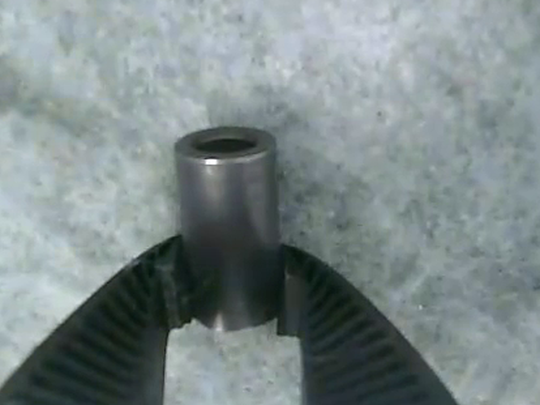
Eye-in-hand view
Quick one: depth of the point at (247, 237), in centimeters? Just the number.
10.5
Report the point-to-point distance between the point at (16, 28) and the point at (12, 133). In centimeters, please. Just the number.
2.0
The point at (16, 28) is how far from the camera, in centimeters? Just the number.
10.6
what depth is the point at (288, 254) at
In centimeters, please. Just the number.
11.9
Give the depth of the point at (12, 133) relative to the camera. In centimeters, please. Just the number.
11.1
